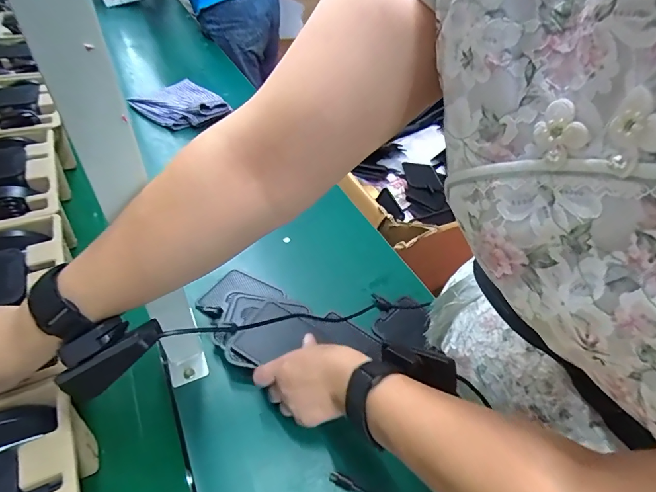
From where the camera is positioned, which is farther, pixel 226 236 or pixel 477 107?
pixel 226 236

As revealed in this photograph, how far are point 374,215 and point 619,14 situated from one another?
20.37 inches

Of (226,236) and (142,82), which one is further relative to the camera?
(142,82)

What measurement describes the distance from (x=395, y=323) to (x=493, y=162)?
339mm

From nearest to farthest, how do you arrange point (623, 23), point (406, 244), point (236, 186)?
point (623, 23) < point (236, 186) < point (406, 244)

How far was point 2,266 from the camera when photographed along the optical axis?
40.4 centimetres

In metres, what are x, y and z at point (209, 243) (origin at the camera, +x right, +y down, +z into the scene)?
(-0.080, -0.002, 0.260)

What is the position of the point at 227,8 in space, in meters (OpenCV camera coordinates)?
(-0.300, -0.705, 1.144)

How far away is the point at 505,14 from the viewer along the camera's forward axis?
0.533ft

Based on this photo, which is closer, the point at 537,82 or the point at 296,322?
the point at 537,82

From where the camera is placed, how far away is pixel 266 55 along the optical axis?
1.308 metres

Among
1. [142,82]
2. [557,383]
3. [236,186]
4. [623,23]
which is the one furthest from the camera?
[142,82]

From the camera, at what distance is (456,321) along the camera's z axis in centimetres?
37.2

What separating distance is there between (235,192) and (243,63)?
1183mm

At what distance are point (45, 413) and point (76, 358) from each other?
100mm

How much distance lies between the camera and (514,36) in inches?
6.51

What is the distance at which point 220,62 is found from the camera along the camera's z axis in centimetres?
121.1

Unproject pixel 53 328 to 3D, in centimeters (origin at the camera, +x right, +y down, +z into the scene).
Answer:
(-18.8, 5.6, 26.3)

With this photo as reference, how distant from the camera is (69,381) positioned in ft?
0.874

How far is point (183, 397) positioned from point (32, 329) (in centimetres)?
19.1

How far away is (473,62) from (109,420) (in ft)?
1.474

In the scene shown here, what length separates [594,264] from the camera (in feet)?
0.557

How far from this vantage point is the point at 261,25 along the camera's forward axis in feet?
3.979
